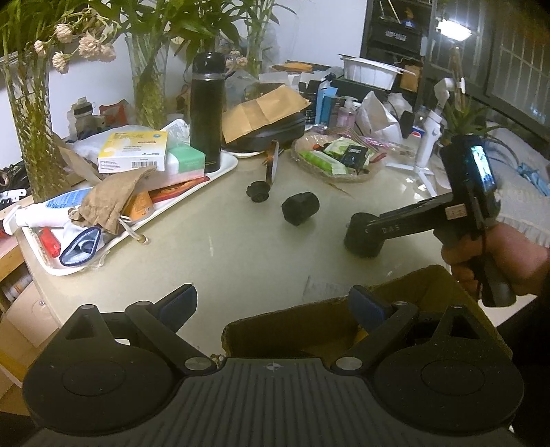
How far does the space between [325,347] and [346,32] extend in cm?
154.8

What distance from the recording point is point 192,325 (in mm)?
243

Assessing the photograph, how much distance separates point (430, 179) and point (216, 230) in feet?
2.023

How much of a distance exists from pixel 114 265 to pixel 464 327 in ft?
1.156

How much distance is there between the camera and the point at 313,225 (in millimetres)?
401

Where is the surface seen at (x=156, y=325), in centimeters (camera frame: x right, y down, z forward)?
(-4.0, 3.3, 7.8)

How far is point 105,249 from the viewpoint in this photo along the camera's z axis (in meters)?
0.277

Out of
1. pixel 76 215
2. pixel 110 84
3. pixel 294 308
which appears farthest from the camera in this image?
pixel 110 84

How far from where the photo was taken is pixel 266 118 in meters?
0.522

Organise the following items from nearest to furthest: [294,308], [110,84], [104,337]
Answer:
[104,337], [294,308], [110,84]

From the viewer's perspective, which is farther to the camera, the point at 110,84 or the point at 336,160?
the point at 110,84

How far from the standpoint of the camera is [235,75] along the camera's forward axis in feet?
2.444

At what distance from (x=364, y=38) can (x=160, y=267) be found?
1.502 m

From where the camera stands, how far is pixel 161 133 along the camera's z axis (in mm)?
400

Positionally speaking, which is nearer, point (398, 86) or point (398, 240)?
point (398, 240)

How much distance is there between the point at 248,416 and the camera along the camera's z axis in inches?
1.69

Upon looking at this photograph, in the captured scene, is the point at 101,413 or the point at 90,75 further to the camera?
the point at 90,75

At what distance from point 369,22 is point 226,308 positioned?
1.530m

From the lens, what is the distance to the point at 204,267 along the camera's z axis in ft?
1.012

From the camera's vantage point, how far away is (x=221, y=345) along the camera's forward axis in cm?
23.0

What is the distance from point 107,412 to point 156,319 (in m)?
0.047

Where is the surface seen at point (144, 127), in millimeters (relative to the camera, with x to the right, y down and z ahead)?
(-252, -201, 434)

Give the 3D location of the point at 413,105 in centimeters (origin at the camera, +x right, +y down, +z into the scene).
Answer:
(78.3, -68.6, 113.7)
